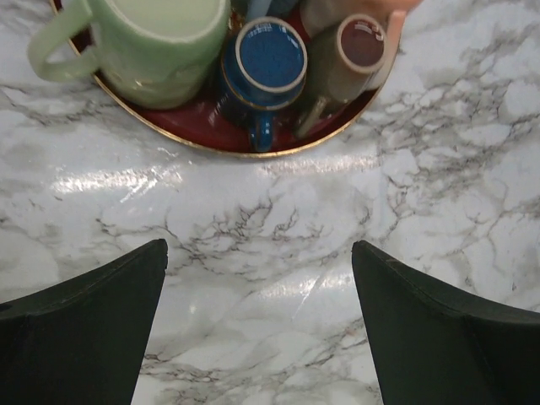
1. Which direction, right or left, is a sideways-moving arm going if it passes over the blue-grey mug near <263, 67> before the green cup?
left
2. Suppose a check flags an error unless the pink mug near <312, 16> sits left of the gripper from the camera's view. Would the check pass?
no
3. Which way would a fan aimed from the pink mug near <312, 16> at the green cup push the air, left or right as seen by the camera?
left
4. Drag the red tray near <188, 126> horizontally toward the nearest side edge of the frame. Which of its sides is at the front, right or left?
left
5. Would the handle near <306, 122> lead if the green cup and the handle got reeled in toward the camera together?
no
